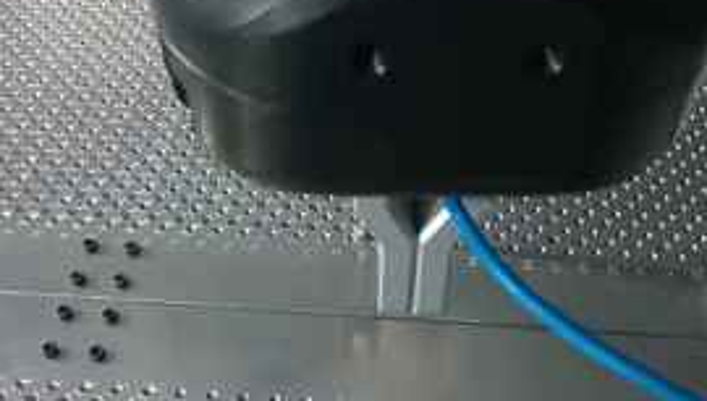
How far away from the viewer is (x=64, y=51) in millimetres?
739

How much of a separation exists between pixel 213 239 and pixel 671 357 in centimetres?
32.8

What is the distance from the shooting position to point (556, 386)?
50.3cm

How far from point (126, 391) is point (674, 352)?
1.169 feet

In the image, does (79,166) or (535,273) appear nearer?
(535,273)

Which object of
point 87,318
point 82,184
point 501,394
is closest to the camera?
point 501,394

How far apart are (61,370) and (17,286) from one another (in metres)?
0.08

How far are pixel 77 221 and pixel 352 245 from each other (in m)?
0.21

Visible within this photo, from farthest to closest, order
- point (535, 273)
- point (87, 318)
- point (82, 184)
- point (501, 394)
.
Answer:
1. point (82, 184)
2. point (535, 273)
3. point (87, 318)
4. point (501, 394)

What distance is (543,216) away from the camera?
0.61 m

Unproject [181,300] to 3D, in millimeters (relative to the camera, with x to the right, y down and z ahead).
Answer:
(-118, 69, 545)

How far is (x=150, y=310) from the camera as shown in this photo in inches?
21.16

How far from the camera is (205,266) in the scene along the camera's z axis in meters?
0.57

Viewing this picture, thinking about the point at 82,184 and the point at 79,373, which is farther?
the point at 82,184

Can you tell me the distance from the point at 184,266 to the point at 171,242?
0.03 metres

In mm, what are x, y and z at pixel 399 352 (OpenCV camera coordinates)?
(30, 100, 519)

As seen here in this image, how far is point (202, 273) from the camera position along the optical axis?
562 millimetres

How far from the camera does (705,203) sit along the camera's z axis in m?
0.62

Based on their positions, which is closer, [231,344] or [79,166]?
[231,344]

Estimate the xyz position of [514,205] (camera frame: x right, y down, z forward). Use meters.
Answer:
(0.124, 0.004, 0.615)

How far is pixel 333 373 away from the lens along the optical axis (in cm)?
50.6

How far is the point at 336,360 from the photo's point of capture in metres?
0.51

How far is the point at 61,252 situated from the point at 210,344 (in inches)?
5.49
